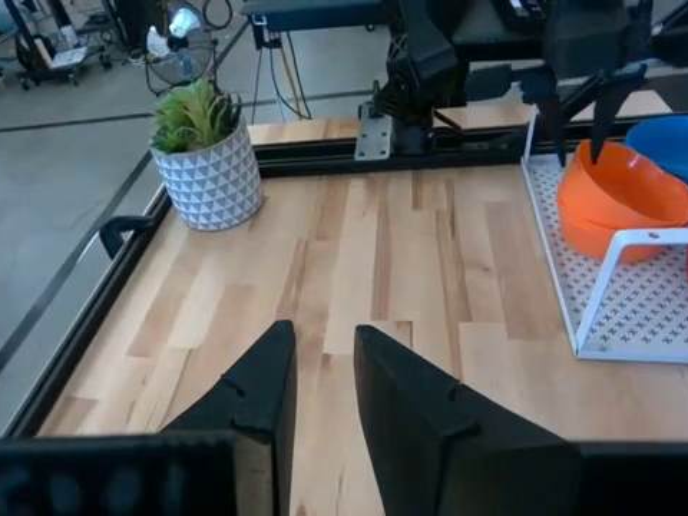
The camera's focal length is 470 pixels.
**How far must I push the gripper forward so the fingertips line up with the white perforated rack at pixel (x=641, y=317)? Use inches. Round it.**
~11in

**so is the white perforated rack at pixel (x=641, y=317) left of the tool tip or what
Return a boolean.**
False

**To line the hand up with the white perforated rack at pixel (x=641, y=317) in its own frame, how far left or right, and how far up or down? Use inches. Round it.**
Right: 12in; down: 5in

